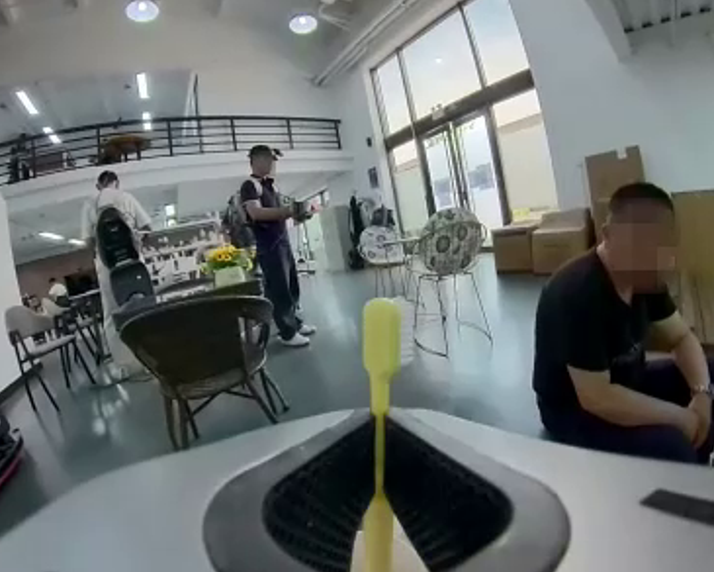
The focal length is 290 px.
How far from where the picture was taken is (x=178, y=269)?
4.822 meters

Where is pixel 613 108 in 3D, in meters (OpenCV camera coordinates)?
(2.920, -1.984, 2.331)

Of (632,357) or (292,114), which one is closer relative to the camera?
(632,357)

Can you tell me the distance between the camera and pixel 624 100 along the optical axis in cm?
219.2

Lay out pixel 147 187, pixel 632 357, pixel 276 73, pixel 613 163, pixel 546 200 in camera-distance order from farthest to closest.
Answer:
pixel 276 73 → pixel 147 187 → pixel 546 200 → pixel 613 163 → pixel 632 357

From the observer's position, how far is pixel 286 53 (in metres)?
5.083

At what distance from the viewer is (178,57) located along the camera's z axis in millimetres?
4058

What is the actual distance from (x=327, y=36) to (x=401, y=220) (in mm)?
4332

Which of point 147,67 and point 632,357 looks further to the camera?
point 147,67

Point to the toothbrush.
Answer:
(378,443)

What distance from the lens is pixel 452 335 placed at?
1.924 m

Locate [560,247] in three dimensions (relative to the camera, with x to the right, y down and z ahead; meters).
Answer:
(2.099, -0.368, 2.648)

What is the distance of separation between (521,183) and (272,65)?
5294 millimetres

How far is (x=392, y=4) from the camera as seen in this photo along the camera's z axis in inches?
140.77

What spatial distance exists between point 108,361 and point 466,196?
541.0cm

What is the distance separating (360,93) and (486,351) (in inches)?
228.56

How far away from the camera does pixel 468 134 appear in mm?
4284

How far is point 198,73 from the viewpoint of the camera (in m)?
4.359
